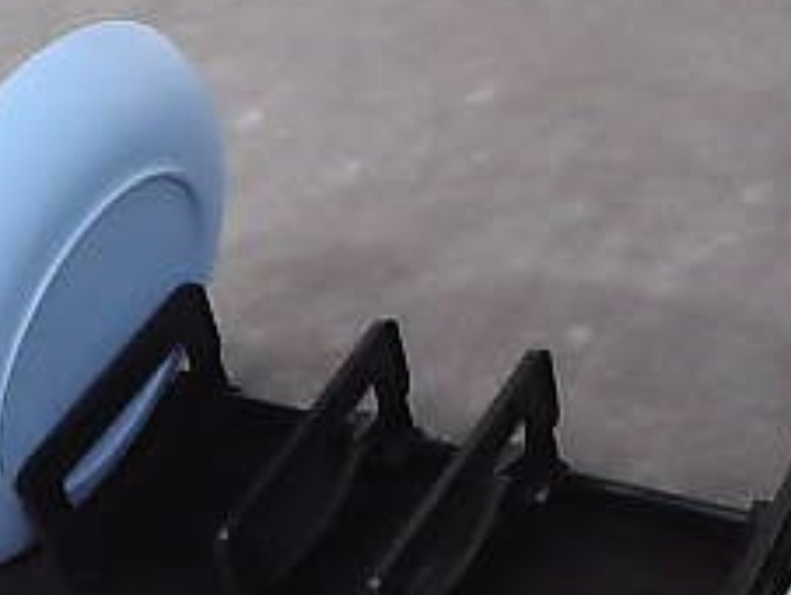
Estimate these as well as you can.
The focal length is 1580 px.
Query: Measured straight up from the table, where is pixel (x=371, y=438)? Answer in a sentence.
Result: Its height is 3.0 cm.
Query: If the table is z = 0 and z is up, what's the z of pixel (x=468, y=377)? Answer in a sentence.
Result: Its height is 0.0 cm.
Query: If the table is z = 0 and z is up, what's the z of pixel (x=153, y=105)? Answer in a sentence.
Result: It's 15.5 cm up.
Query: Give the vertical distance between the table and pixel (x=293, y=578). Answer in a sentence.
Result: Its height is 2.0 cm.
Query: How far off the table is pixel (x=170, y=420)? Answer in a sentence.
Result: It's 2.7 cm up.
